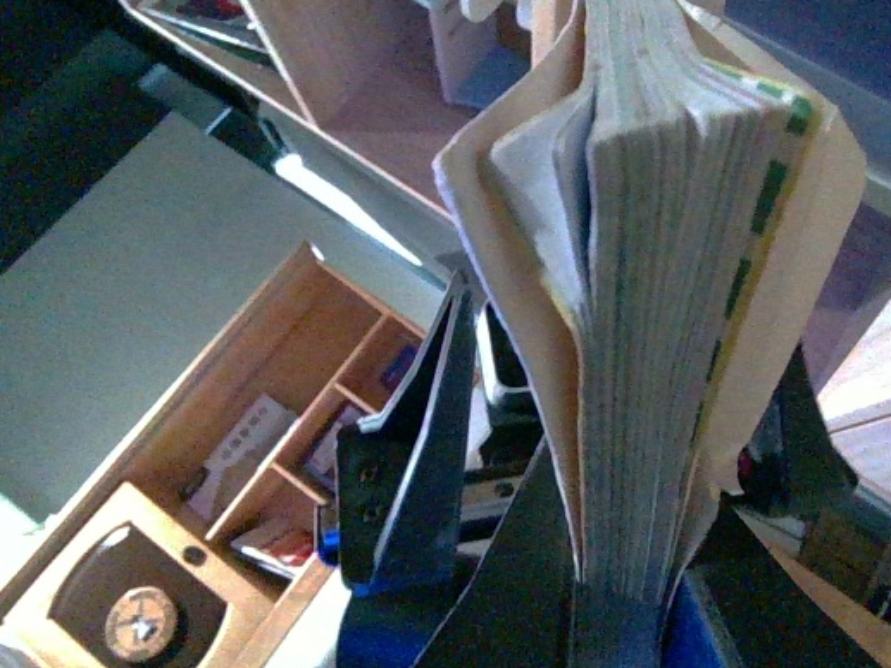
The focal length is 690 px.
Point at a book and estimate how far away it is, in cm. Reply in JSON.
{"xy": [654, 198], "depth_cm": 6.1}
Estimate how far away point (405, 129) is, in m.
0.81
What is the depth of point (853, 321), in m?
0.74
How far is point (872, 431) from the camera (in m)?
0.58
